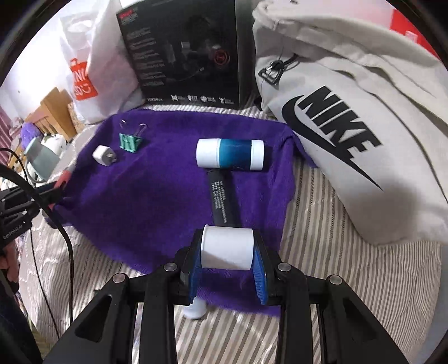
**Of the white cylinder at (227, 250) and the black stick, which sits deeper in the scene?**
the black stick

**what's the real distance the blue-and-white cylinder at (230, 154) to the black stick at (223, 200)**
Straight line: 51 mm.

